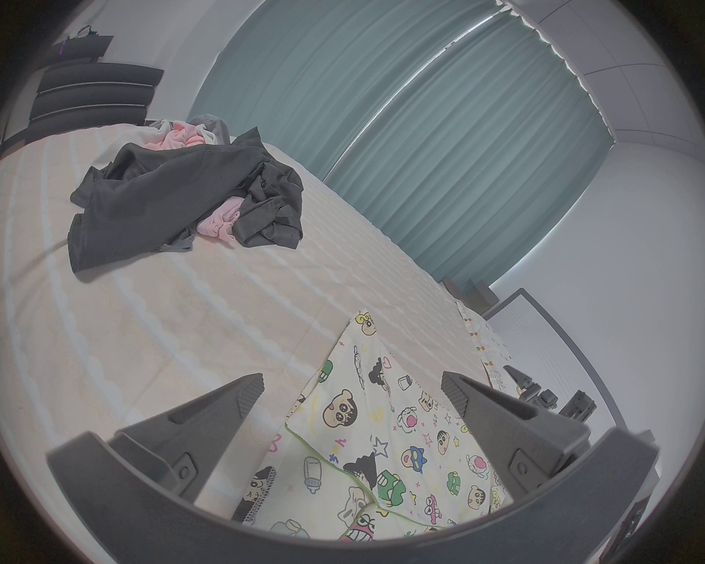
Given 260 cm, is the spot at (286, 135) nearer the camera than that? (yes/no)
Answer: Yes.
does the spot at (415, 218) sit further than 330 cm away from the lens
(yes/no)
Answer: No.
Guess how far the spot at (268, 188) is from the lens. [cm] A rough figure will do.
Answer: 32 cm.
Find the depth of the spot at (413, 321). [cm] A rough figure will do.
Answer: 54 cm.
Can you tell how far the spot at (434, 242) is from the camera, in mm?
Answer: 1433 mm.
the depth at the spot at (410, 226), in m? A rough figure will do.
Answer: 1.40 m.
